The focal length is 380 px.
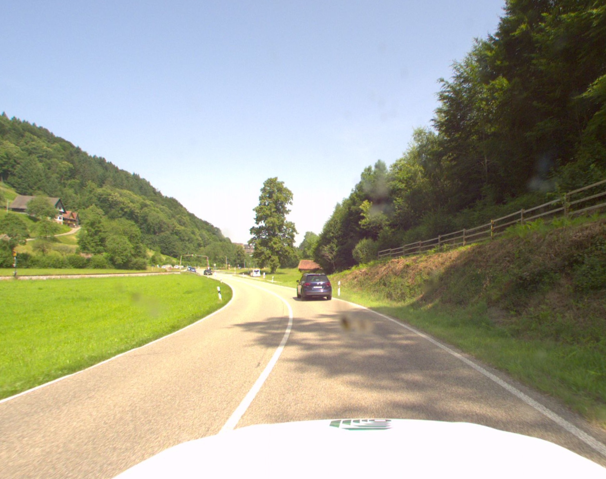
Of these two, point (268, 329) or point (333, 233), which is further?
point (333, 233)

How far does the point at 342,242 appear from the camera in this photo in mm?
53483

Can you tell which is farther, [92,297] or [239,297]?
[92,297]

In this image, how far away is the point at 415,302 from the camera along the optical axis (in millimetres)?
17419

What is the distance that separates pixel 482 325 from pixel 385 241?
3123cm

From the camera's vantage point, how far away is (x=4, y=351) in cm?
1575

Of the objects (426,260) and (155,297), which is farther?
(155,297)

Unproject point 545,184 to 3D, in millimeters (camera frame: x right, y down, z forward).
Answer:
(12561, -2869, 18419)

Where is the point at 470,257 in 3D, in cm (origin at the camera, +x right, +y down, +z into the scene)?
(745, 76, 1596)

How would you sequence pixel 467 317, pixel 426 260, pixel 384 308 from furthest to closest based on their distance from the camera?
pixel 426 260 > pixel 384 308 > pixel 467 317

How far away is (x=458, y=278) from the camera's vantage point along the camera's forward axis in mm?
15217

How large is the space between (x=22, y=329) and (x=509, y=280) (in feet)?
76.7

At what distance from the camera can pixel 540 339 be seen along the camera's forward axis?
21.8ft

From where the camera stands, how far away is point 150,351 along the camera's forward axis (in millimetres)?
8584

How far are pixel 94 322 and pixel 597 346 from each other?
24844 millimetres

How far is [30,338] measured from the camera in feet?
62.3

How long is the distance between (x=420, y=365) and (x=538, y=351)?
201 cm

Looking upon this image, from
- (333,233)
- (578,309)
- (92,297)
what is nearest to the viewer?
(578,309)

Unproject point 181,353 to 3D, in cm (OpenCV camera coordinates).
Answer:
(-245, 234, 810)

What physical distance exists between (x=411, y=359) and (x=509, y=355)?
1.65 metres

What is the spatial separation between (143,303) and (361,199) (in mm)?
29279

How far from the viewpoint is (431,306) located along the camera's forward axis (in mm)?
15133

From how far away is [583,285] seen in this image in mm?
7725
